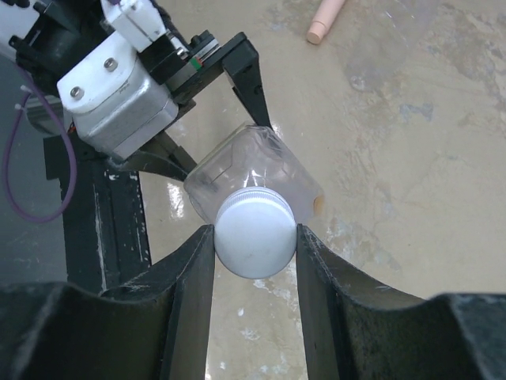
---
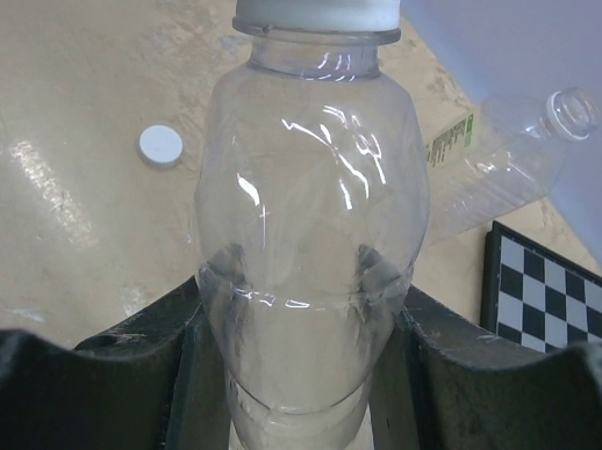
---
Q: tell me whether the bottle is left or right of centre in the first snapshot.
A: right
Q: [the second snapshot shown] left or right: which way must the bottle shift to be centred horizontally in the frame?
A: left
